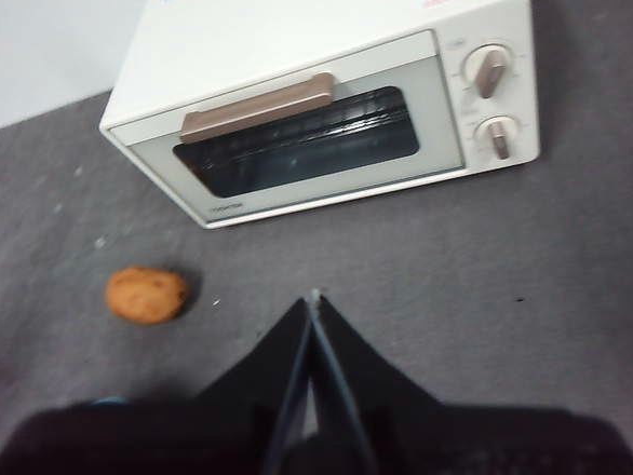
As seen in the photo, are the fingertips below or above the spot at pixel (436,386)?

above

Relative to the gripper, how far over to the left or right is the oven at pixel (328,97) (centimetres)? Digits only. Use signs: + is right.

1.1

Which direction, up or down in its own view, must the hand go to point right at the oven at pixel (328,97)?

up

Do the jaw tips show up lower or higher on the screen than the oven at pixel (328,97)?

lower

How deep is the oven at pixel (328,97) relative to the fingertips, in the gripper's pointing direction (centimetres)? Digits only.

25.3

